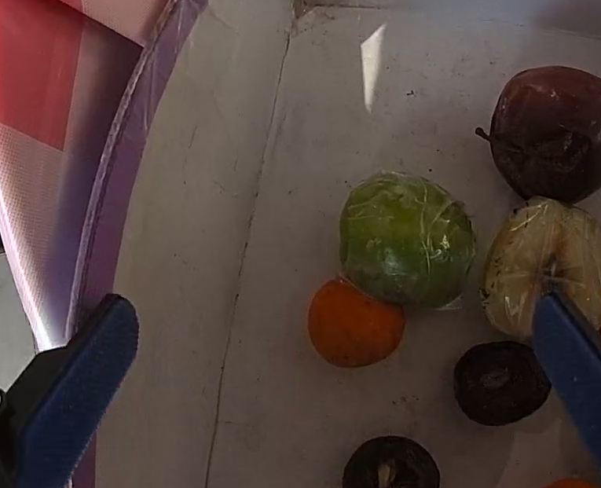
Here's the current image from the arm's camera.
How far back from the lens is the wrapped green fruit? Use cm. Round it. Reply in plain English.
The depth of the wrapped green fruit is 18 cm.

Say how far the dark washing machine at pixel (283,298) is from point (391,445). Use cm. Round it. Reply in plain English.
No dark washing machine in view, so I can't say.

